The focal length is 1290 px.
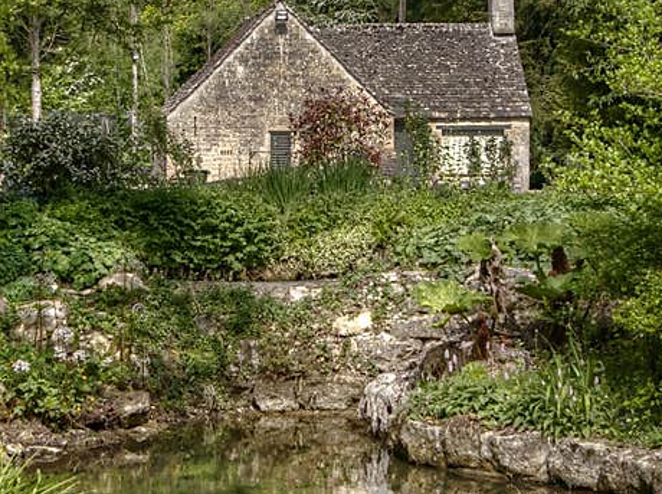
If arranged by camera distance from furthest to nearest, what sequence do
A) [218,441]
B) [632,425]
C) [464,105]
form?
[464,105] > [218,441] > [632,425]

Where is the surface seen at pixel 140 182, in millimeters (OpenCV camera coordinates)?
(-2706, -918, 18150)

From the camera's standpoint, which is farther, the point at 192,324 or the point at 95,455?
the point at 192,324

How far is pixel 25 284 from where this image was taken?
13.5m

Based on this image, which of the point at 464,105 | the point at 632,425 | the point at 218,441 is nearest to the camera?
the point at 632,425

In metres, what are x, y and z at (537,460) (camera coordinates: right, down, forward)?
(1.74, 1.80, 11.16)

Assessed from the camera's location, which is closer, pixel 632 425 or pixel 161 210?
pixel 632 425

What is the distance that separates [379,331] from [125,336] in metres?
2.98

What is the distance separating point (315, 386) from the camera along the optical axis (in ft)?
47.6

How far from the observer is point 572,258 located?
14.5 meters

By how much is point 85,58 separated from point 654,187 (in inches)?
1205

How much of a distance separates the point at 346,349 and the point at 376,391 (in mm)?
1553

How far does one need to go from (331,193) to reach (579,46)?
1128 centimetres

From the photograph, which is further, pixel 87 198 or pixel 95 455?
pixel 87 198

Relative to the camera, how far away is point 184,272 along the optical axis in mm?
15928

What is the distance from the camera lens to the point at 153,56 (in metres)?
46.1

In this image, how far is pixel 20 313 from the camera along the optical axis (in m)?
13.2

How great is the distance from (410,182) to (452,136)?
14487mm

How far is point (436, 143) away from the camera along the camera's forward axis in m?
20.8

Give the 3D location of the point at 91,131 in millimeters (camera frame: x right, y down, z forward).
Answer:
(-3289, -1580, 17484)

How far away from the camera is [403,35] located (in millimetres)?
35023

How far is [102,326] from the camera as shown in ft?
44.5

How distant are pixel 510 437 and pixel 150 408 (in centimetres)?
393
